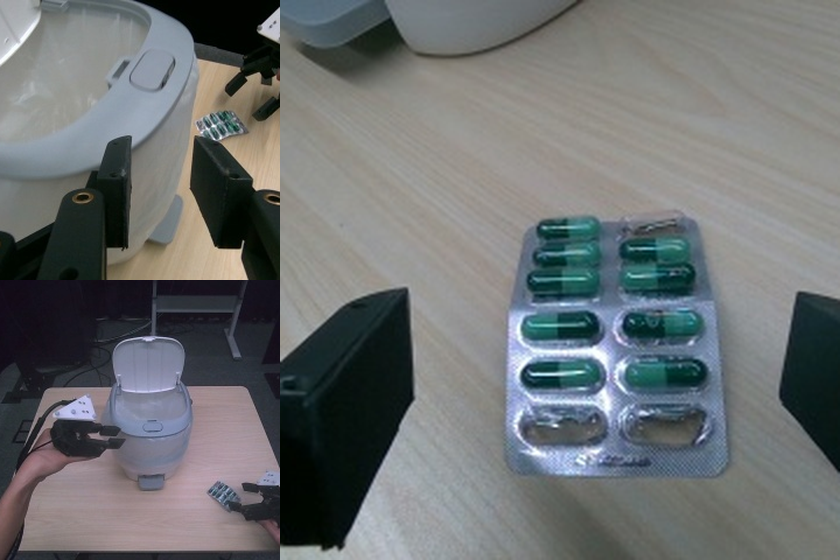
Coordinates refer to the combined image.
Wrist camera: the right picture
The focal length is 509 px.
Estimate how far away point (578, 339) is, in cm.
13.9
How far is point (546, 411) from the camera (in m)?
0.14
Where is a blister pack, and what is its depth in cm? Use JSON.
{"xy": [614, 349], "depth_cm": 13.8}
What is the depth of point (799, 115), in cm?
18.4
